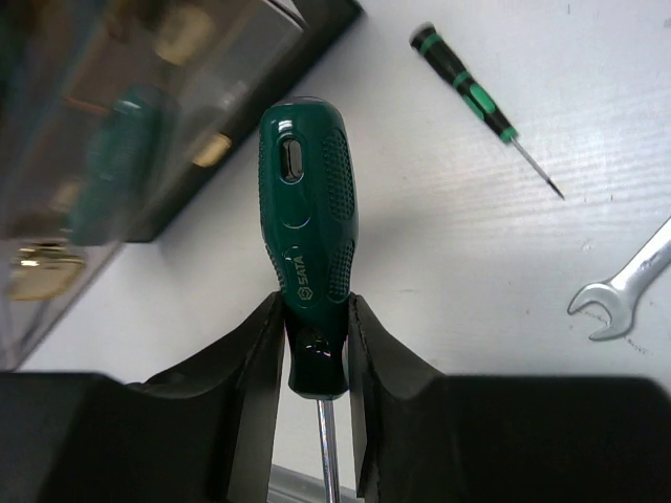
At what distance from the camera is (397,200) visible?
30.0cm

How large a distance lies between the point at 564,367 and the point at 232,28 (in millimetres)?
300

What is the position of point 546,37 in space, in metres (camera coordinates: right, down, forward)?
(0.127, -0.133, 0.245)

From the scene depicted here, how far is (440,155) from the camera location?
0.925 feet

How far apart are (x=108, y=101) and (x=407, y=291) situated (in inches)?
9.73

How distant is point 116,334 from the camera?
1.696 feet

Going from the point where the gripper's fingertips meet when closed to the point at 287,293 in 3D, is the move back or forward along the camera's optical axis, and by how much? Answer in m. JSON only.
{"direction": "back", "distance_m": 0.021}

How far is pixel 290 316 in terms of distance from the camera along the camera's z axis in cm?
13.2

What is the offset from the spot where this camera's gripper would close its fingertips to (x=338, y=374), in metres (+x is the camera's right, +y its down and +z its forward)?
(0.007, 0.022, -0.015)

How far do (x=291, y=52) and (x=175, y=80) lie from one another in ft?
0.297

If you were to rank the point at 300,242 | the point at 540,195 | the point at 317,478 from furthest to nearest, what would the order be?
the point at 317,478
the point at 540,195
the point at 300,242

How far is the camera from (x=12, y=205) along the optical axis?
1.061ft

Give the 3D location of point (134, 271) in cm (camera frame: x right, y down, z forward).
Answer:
(-24.3, 1.7, 49.3)

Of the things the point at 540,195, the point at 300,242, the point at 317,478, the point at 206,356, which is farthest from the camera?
the point at 317,478

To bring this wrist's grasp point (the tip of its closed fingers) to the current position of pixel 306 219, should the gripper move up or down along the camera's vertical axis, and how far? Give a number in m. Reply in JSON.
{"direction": "up", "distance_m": 0.027}

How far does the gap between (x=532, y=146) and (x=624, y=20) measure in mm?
78

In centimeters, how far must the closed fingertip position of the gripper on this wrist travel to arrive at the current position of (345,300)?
1.9

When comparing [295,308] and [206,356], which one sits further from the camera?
[295,308]

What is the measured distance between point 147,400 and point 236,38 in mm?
296

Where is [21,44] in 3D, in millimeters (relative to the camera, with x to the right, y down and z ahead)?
(-177, -120, 229)

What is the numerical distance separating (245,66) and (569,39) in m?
0.218

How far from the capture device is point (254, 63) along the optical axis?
1.015 ft

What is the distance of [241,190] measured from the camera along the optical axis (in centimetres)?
39.1

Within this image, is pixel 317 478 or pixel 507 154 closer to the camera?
pixel 507 154

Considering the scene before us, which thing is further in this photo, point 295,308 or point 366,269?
point 366,269

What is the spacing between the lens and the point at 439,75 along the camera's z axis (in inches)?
11.12

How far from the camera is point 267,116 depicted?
115 millimetres
